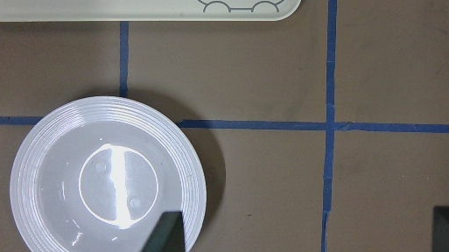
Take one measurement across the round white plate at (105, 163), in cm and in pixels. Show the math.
True span: about 22.0 cm
Edge pixels: (12, 208), (197, 158)
Span in the image = sqrt((197 - 12)^2 + (208 - 158)^2) = 192 px
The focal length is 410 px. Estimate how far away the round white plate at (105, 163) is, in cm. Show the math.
Depth = focal length * true span / span in the image = 410 * 22.0 / 192 = 47.0 cm
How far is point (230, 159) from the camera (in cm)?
48.4
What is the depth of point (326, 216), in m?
0.49
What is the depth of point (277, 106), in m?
0.48
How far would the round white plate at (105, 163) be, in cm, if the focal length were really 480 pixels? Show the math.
Depth = focal length * true span / span in the image = 480 * 22.0 / 192 = 55.0 cm
